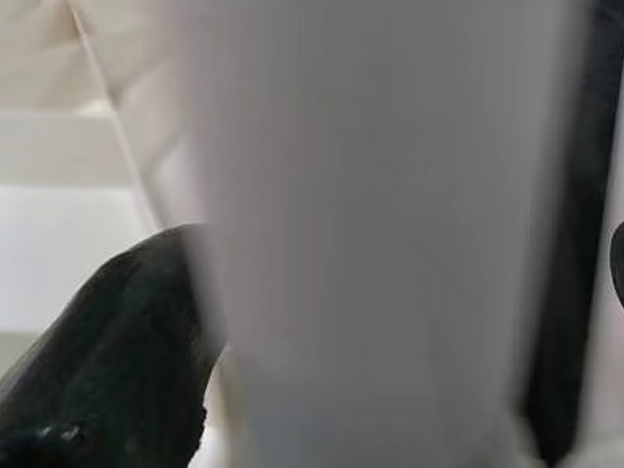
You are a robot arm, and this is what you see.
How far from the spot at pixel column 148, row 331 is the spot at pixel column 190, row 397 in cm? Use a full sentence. The distance separating the spot at pixel column 190, row 397 and the spot at pixel column 148, row 331 is roughly 0.8 centimeters.
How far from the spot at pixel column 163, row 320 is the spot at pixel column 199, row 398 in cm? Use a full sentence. The distance separating the spot at pixel column 199, row 398 and the spot at pixel column 163, row 320 is roughly 0.9 centimeters.
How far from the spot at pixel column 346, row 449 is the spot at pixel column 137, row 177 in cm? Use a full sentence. The distance separating the spot at pixel column 137, row 177 and the spot at pixel column 346, row 449 is roughly 18.4 centimeters.
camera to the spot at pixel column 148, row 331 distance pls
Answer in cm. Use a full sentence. The photo places the spot at pixel column 148, row 331 at a depth of 6.6 centimeters.
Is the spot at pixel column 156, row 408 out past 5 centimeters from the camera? Yes.
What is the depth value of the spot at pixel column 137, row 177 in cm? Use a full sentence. The photo places the spot at pixel column 137, row 177 at a depth of 23.6 centimeters.
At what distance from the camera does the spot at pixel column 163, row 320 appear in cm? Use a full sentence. From where the picture was taken, the spot at pixel column 163, row 320 is about 6.8 centimeters away.
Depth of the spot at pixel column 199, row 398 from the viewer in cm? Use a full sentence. The camera depth at the spot at pixel column 199, row 398 is 7.0 centimeters.
